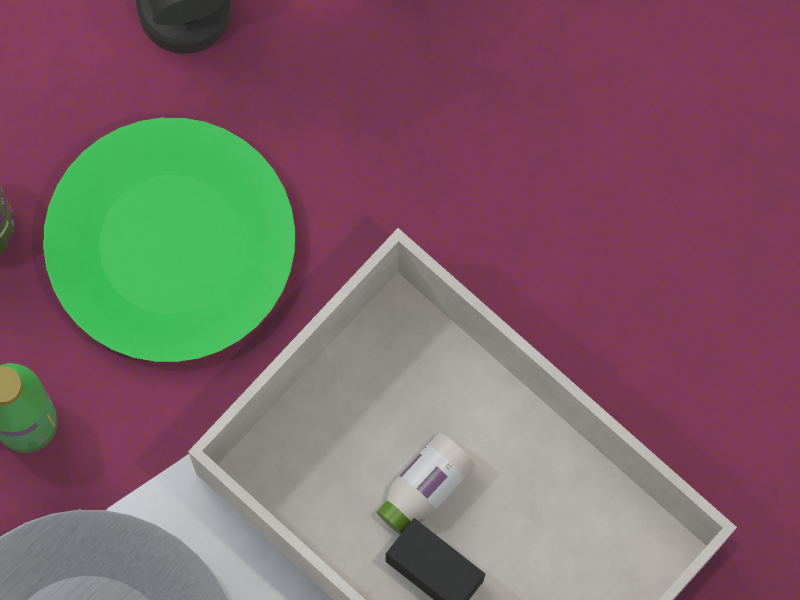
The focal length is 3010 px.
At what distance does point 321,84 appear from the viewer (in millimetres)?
2709

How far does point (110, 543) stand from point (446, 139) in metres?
0.468

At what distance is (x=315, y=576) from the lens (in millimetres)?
2558

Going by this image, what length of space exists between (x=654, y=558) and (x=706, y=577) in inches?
1.90

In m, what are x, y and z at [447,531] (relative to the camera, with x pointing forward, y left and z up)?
(2.617, -0.041, -0.201)

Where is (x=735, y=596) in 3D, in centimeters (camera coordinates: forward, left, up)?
(261.1, -29.1, -25.7)

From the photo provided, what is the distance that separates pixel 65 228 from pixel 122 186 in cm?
6.5

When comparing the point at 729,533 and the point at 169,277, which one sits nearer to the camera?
the point at 729,533

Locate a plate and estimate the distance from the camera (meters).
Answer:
[169,239], 2.672 meters

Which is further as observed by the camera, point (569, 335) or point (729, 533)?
point (569, 335)

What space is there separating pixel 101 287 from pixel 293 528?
0.898ft

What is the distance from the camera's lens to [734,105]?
2.708 metres

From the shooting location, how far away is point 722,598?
8.566ft

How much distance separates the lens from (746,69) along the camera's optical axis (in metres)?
2.715

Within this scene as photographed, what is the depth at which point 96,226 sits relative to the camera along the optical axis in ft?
8.769

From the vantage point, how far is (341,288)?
100.13 inches

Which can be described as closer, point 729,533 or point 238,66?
point 729,533

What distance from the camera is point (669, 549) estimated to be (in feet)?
8.580
